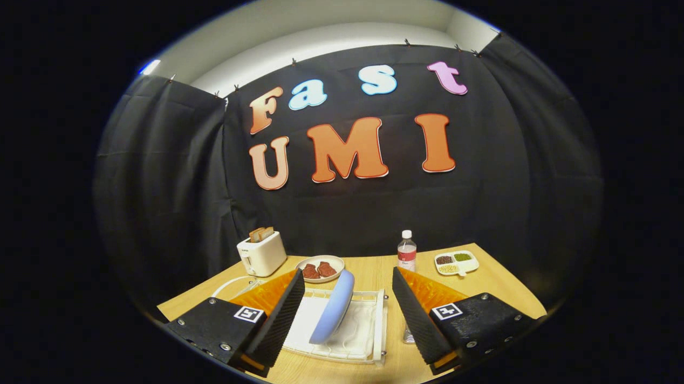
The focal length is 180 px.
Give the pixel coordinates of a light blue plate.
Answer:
(333,308)

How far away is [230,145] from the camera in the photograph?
0.93m

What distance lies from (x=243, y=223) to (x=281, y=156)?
21.08 inches

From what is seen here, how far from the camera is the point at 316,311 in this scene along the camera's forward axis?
360 mm

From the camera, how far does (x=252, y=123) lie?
0.89m

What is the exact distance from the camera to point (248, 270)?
0.53 metres

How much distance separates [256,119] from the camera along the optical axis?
34.63 inches

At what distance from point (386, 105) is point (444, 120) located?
276 millimetres

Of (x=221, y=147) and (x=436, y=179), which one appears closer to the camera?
(x=436, y=179)

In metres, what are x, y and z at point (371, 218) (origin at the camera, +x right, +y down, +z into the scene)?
(0.131, 0.132, 0.759)

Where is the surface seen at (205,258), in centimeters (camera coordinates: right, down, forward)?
(-82.7, 44.2, 74.5)

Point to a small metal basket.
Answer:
[408, 335]

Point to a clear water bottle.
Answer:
[407, 251]

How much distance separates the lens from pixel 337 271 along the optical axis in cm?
58.1

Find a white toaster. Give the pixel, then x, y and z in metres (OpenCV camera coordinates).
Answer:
(261, 253), at (-0.295, 0.253, 0.559)

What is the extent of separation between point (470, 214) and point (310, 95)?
1.02 metres

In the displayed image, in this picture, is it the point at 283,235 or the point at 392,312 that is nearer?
the point at 392,312

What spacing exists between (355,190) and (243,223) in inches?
28.67

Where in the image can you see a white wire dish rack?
[376, 326]

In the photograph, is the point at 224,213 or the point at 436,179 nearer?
the point at 436,179

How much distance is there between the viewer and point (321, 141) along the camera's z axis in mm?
786

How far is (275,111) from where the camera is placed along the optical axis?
33.21 inches
